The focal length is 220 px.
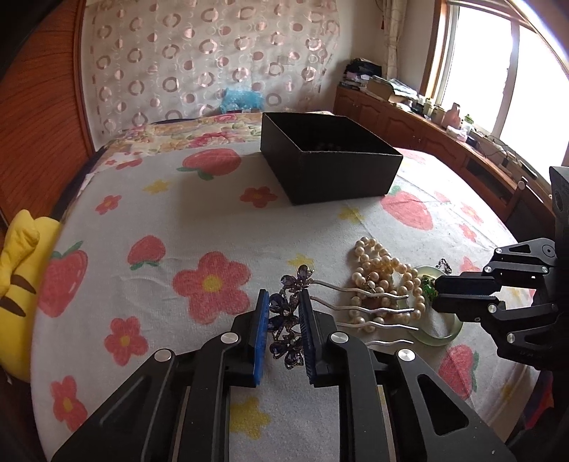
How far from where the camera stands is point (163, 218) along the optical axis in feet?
0.59

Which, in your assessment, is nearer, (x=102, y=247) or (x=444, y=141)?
(x=102, y=247)

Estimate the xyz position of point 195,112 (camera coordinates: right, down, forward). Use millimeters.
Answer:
(-799, -1168, 1603)

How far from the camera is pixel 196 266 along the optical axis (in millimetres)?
150

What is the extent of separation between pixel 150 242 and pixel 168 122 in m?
1.32

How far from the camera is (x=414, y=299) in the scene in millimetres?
138

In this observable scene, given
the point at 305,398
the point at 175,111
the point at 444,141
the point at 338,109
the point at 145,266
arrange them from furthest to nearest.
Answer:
the point at 338,109 → the point at 175,111 → the point at 444,141 → the point at 145,266 → the point at 305,398

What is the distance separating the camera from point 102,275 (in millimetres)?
131

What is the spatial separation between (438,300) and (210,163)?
0.910 feet

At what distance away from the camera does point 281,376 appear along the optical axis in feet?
0.35

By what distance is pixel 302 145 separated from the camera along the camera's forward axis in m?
0.28

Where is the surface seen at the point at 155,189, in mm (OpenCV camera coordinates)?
(-143, -58, 208)

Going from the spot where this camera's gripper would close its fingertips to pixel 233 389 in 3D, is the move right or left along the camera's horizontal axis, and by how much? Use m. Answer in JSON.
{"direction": "left", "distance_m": 0.027}

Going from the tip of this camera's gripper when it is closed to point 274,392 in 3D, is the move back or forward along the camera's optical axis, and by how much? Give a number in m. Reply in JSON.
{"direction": "back", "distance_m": 0.031}

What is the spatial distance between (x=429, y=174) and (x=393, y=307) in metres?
0.31

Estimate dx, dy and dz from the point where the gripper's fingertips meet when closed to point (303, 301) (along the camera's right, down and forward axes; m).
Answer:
(0.009, -0.007, -0.033)

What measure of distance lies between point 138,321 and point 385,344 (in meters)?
0.16

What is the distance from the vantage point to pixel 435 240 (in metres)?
0.20

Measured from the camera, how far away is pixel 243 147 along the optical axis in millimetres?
288

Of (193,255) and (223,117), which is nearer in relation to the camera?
(193,255)

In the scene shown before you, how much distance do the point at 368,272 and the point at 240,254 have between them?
0.317 feet

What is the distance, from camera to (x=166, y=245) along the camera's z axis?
16.0 cm

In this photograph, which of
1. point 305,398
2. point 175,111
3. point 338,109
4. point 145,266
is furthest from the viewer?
point 338,109

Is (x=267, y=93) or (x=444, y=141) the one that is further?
(x=267, y=93)

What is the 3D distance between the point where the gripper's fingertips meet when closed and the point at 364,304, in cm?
5.6

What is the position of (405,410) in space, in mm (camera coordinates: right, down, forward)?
(36, 50, 42)

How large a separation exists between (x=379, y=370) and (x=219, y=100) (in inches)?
83.93
